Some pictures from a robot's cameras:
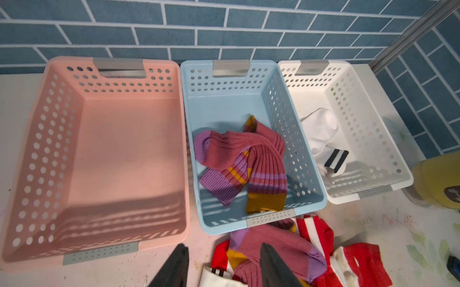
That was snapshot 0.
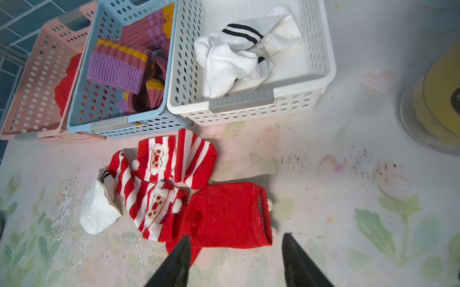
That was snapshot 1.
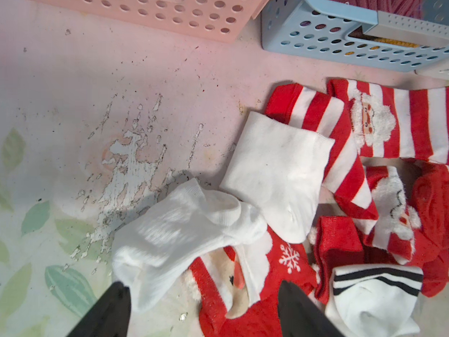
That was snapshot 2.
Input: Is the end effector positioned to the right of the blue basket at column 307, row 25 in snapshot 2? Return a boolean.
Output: False
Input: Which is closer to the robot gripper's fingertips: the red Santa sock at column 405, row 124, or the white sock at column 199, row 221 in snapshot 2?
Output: white sock
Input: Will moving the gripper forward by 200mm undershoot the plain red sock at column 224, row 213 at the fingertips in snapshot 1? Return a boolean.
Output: False
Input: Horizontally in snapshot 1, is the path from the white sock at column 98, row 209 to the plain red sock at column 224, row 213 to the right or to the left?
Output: right
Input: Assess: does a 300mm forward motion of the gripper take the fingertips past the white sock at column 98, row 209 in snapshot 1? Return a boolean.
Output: True
